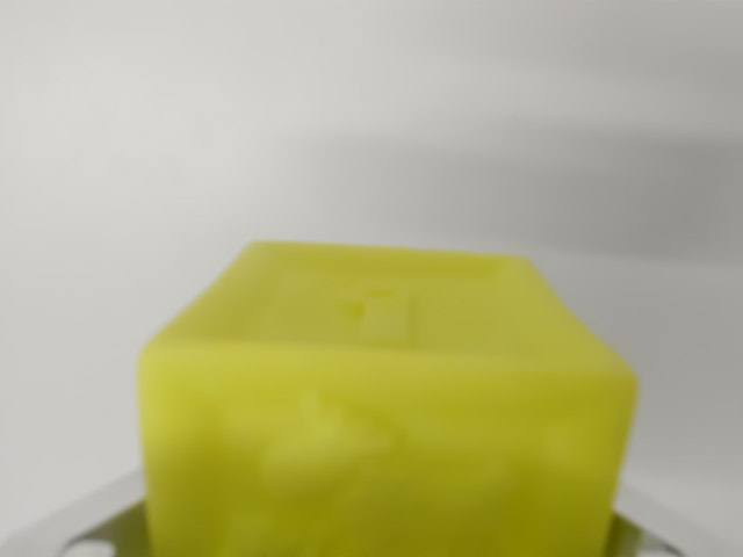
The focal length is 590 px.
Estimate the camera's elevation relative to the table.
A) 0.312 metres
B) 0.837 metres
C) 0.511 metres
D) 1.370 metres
A)
